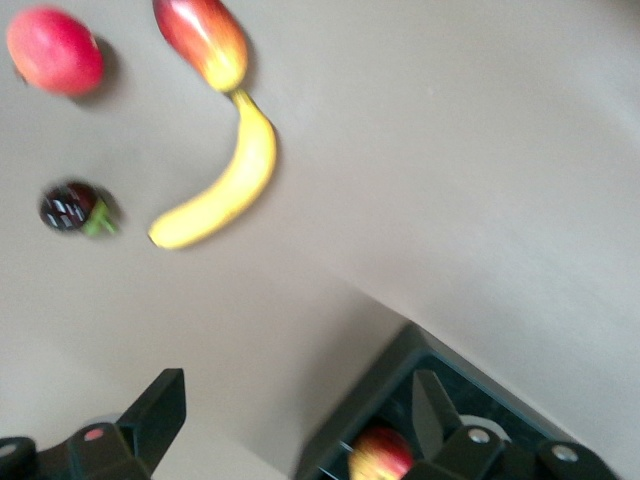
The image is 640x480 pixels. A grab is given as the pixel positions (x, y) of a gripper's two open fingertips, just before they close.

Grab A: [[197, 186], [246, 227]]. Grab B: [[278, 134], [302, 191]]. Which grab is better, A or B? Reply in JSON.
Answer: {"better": "A", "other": "finger_hits_object"}

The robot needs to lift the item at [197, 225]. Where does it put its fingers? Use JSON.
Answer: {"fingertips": [[214, 177], [262, 208]]}

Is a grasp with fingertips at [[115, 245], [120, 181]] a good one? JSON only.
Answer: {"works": false, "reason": "misses"}

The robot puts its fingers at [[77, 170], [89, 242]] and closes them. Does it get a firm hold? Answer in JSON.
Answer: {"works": true}

